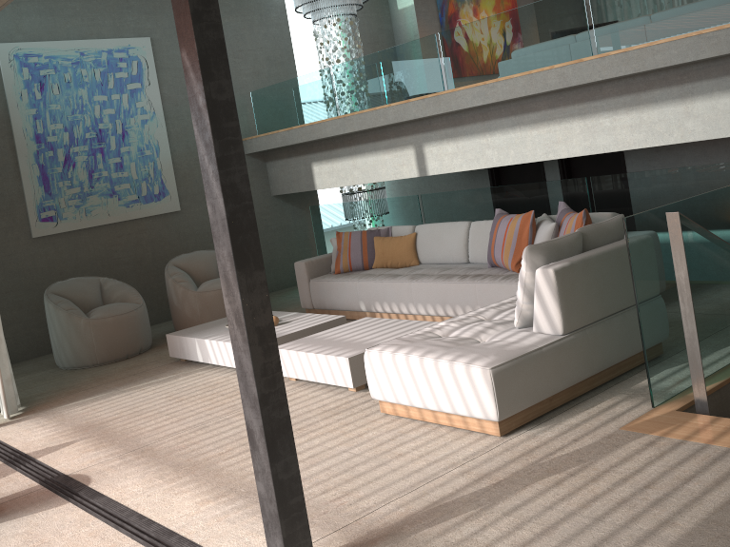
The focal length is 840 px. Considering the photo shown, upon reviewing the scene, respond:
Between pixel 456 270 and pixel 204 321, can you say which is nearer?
pixel 456 270

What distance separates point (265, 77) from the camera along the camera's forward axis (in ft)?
34.8

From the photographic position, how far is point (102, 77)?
9.22m

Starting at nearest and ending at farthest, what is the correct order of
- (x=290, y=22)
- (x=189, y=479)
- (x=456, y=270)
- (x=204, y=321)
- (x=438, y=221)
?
(x=189, y=479) < (x=456, y=270) < (x=204, y=321) < (x=438, y=221) < (x=290, y=22)

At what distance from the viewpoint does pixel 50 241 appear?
29.3ft

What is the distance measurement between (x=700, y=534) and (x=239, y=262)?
1.88m

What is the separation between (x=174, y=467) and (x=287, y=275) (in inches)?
245

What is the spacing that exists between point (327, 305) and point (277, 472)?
5.02 meters

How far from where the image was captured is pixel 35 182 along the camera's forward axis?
879cm

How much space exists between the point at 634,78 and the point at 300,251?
18.1 ft

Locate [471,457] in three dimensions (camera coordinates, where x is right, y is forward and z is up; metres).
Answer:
(0.51, 4.11, -0.87)

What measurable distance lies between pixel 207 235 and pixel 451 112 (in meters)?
3.64

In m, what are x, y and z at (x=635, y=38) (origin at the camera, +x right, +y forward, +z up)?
(2.06, 6.26, 1.78)

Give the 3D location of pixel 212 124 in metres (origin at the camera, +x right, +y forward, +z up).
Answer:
(-0.54, 2.95, 0.53)

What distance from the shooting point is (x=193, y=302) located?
8.46 metres

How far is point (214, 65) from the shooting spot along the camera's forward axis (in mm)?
2950

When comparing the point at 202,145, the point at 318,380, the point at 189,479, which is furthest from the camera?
the point at 318,380

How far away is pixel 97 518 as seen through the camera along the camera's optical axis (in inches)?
166

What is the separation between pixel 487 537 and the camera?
3.29 m

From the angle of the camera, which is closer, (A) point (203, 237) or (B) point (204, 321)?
(B) point (204, 321)

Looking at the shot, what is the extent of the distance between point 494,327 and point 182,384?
109 inches

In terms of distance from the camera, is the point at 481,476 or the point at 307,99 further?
the point at 307,99

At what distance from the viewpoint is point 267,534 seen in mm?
3228
